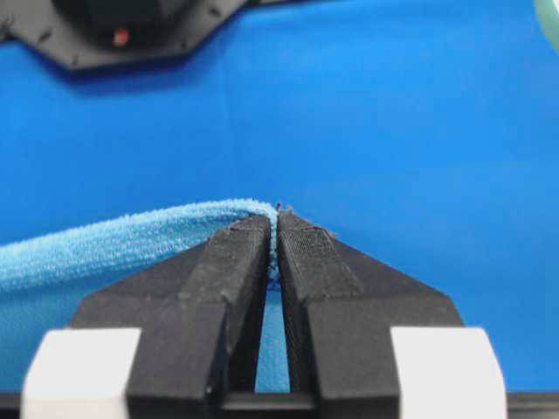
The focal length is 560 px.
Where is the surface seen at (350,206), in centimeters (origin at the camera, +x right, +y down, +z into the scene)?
(4.6, 0.0, 31.5)

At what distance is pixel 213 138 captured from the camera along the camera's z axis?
0.344m

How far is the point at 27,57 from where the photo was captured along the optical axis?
0.386m

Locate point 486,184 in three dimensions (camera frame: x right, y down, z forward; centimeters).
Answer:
(12.5, -1.2, 31.8)

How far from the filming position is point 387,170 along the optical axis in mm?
326

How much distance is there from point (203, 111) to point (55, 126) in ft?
0.313

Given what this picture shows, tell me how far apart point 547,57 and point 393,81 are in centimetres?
10.5

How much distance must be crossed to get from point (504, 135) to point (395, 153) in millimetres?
68

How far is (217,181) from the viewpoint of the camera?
326 millimetres

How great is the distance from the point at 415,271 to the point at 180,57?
212mm

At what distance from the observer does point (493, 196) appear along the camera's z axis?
1.030 ft

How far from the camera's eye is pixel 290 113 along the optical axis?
0.350 meters

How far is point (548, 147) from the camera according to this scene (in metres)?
0.330

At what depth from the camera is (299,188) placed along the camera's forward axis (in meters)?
0.321

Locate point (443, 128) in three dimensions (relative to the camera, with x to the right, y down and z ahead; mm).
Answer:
(107, -47, 340)

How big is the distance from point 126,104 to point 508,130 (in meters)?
0.241

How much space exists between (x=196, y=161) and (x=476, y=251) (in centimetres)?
16.7

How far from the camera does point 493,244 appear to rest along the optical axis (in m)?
0.298
